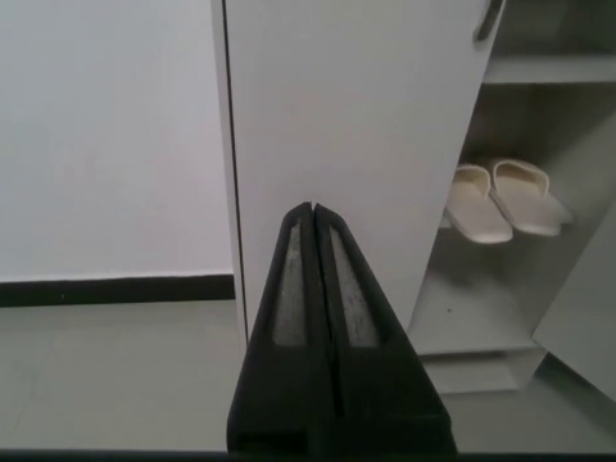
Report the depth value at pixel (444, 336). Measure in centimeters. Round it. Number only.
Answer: 81
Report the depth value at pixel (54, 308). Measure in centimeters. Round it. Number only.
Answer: 97
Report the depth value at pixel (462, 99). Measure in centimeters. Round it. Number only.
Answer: 48
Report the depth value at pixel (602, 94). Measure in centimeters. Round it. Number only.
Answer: 66
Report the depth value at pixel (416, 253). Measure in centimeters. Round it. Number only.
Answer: 62
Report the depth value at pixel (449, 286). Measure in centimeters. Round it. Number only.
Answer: 91
